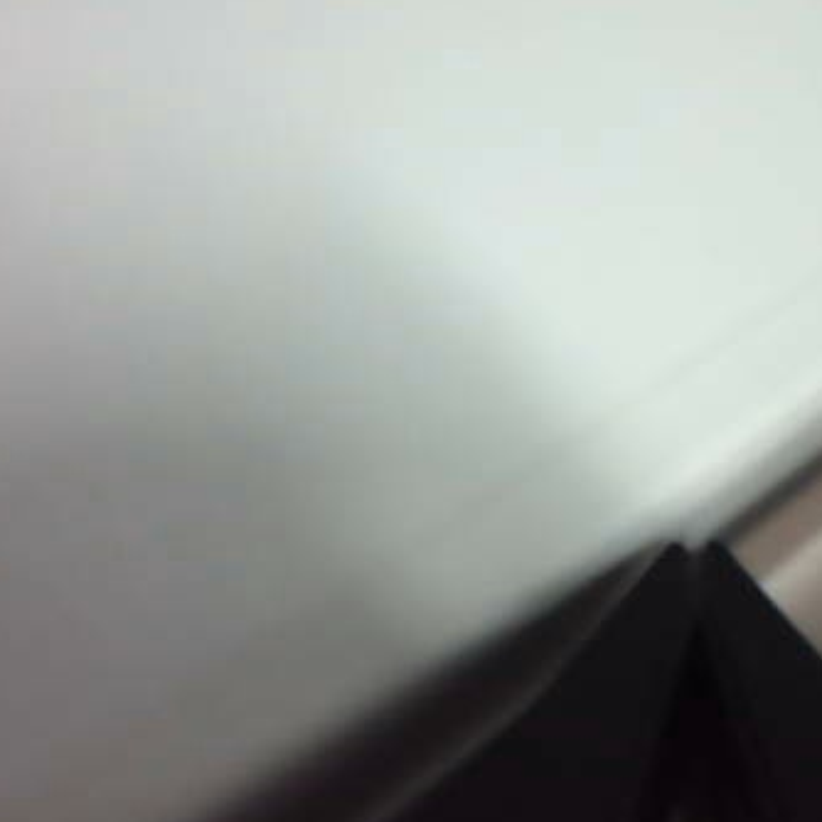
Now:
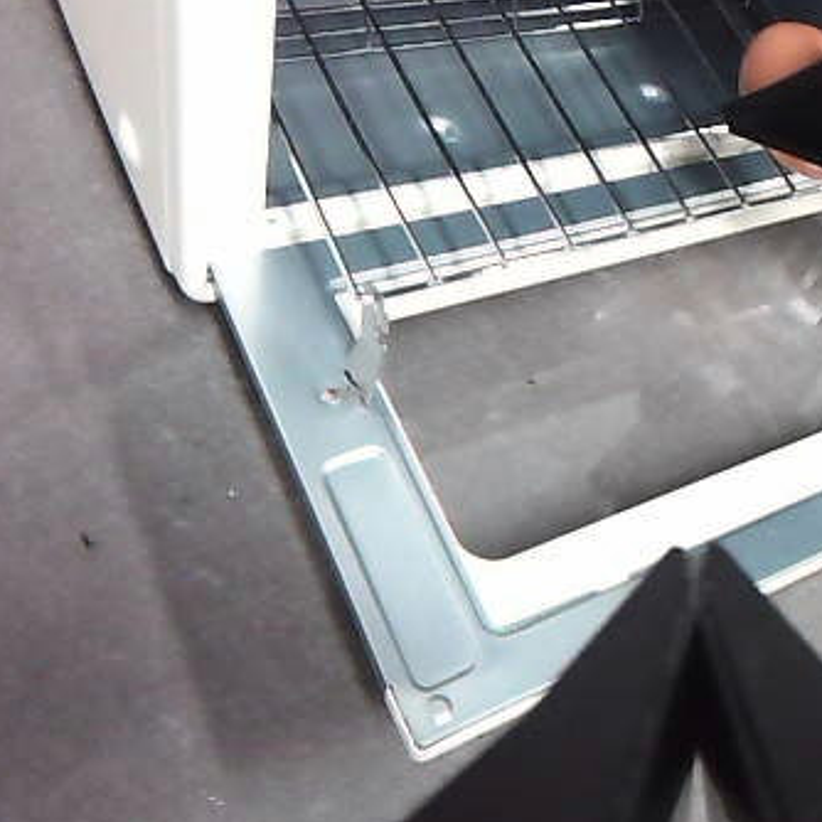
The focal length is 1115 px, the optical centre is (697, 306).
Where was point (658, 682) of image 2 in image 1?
on the gripper
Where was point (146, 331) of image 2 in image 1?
out of view
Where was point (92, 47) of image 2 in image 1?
out of view
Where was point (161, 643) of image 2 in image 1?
out of view
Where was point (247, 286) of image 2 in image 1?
out of view
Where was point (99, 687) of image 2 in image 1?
out of view
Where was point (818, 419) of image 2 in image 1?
out of view
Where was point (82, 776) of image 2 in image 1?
out of view
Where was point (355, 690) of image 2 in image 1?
out of view
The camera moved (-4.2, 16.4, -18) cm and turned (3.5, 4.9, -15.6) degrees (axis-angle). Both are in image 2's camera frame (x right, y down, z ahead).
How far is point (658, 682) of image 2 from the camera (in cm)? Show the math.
Same point in image 1: it moves with the camera, so can't triangulate
Estimated depth ≈ 9.1 cm
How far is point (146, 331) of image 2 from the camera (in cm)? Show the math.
Same point in image 1: out of view, so can't triangulate
Estimated depth ≈ 36.6 cm
